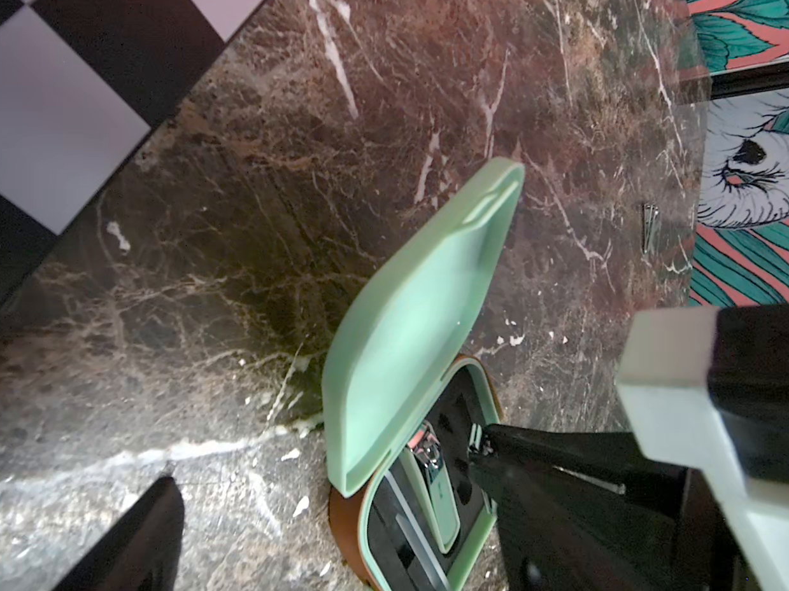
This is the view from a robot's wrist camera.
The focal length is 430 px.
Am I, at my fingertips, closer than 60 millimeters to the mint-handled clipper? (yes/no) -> No
